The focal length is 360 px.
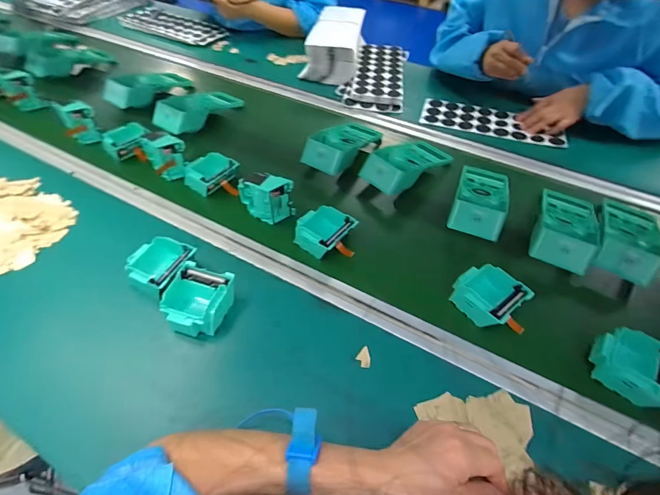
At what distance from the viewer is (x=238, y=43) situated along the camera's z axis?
1.023 m

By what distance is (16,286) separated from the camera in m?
0.504

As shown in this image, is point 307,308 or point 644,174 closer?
point 307,308

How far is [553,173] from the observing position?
74.1 cm

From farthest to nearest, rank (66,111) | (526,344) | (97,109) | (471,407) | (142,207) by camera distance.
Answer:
1. (97,109)
2. (66,111)
3. (142,207)
4. (526,344)
5. (471,407)

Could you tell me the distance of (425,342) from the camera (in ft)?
1.472

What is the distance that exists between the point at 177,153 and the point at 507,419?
619mm

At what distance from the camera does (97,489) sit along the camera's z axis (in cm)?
27.2

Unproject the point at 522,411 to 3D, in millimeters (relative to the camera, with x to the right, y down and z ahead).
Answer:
(215, 182, 394)

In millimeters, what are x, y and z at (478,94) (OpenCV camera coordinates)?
(379, -390, 897)

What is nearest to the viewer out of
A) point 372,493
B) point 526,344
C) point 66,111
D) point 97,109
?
point 372,493

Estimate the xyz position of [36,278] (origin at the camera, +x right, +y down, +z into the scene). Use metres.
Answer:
(-0.412, 0.043, 0.514)

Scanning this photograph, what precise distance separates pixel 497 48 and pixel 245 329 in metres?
0.741

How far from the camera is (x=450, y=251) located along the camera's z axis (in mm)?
550

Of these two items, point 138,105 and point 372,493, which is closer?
point 372,493

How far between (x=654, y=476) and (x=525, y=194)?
46.5cm

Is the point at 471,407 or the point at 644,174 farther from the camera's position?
the point at 644,174

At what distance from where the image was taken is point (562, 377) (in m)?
0.460

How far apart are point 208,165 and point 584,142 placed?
1.006 m

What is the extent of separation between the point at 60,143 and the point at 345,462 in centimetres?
109.8

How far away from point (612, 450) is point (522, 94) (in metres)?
0.727

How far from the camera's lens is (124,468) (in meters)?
0.286

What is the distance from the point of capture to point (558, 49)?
709 millimetres
